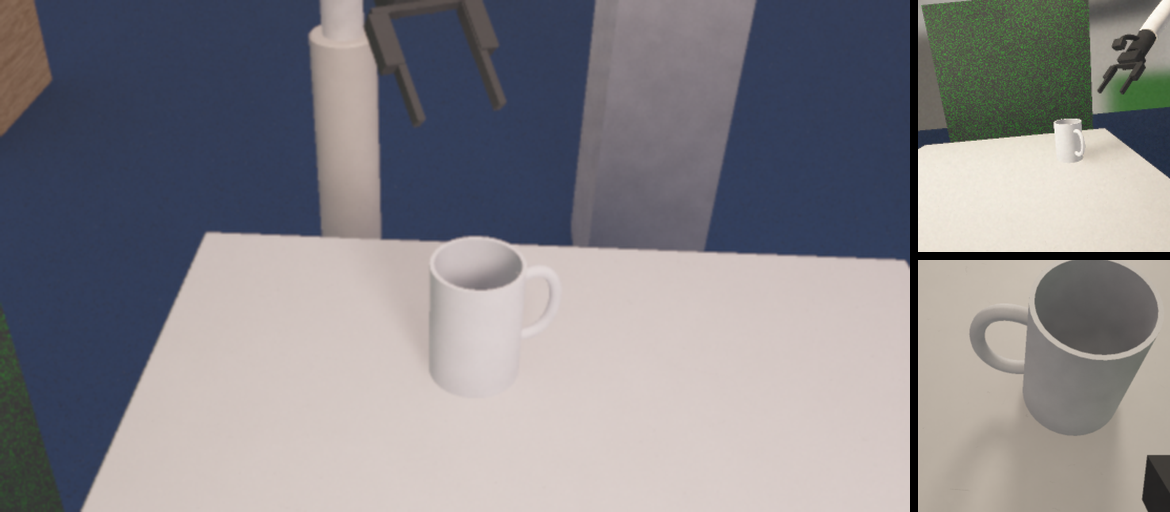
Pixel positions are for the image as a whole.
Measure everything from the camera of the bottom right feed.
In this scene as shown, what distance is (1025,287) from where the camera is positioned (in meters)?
0.357

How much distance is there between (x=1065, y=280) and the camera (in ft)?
0.817

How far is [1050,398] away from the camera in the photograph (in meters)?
0.255

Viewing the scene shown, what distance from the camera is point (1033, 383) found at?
0.261 meters

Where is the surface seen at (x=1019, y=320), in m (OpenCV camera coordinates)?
(-0.014, -0.038, 0.234)

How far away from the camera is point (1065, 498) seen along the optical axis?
0.274 meters

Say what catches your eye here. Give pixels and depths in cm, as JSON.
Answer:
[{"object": "mug", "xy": [1083, 322], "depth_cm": 29.1}]

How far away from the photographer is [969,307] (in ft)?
1.122

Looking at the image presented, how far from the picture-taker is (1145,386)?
1.046 feet

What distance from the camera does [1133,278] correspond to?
23.8 centimetres
